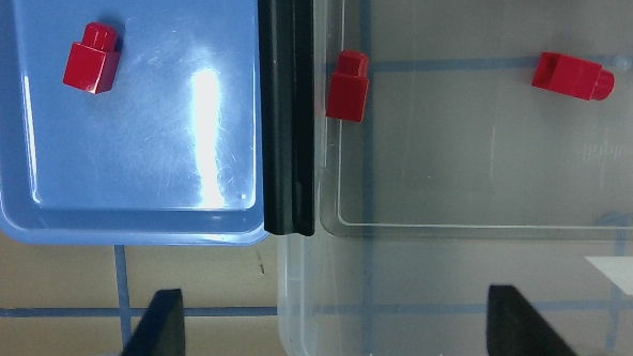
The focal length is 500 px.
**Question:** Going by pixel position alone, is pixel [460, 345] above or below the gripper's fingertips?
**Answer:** below

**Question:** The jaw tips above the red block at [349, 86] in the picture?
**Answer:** no

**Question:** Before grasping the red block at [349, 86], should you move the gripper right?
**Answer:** yes

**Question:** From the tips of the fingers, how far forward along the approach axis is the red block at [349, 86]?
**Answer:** approximately 254 millimeters

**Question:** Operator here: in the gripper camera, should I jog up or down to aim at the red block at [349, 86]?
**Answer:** up

